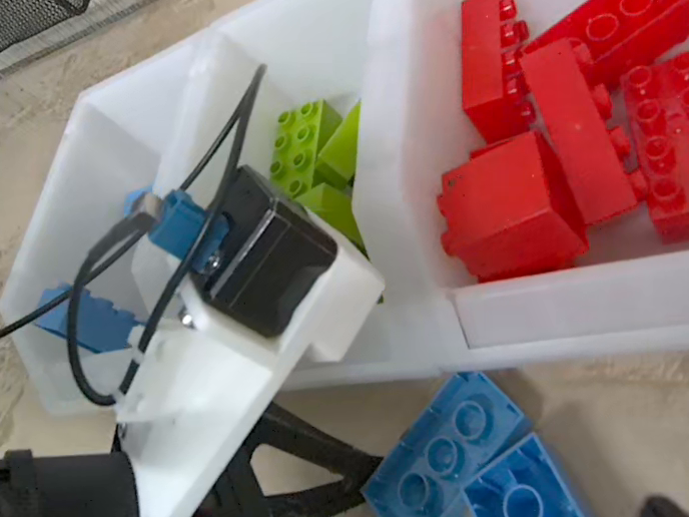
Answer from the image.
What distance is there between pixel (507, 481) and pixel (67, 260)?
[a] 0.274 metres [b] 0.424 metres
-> [a]
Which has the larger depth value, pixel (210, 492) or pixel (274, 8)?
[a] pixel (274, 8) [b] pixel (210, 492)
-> [a]
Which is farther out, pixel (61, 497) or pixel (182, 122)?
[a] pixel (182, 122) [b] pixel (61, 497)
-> [a]
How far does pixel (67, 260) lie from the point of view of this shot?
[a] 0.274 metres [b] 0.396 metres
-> [b]
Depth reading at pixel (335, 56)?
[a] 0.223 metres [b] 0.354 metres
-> [b]
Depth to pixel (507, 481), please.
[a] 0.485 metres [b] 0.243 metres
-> [b]
